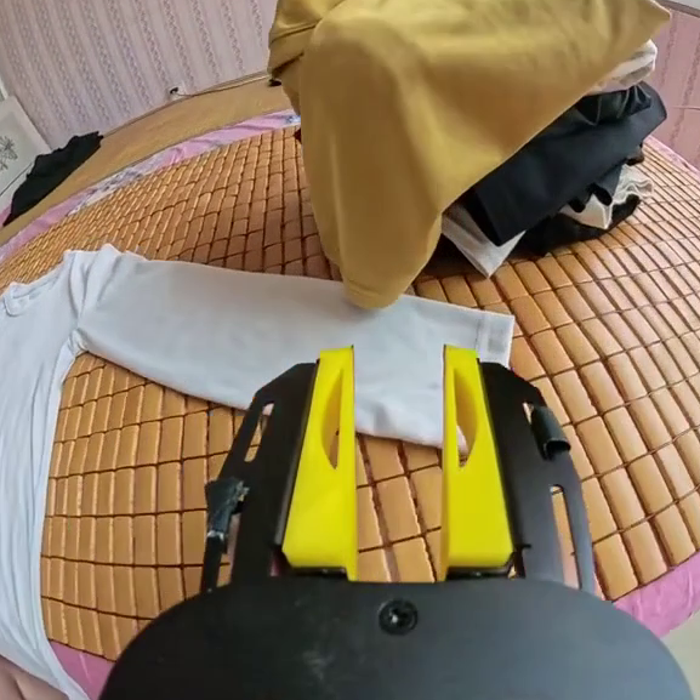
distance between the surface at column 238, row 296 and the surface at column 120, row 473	19.1 centimeters.
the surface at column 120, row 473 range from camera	24.7 centimeters.
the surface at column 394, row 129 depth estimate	17.6 centimeters.
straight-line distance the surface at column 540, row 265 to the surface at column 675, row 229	23.9 centimeters.
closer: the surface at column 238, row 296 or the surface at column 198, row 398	The surface at column 198, row 398.
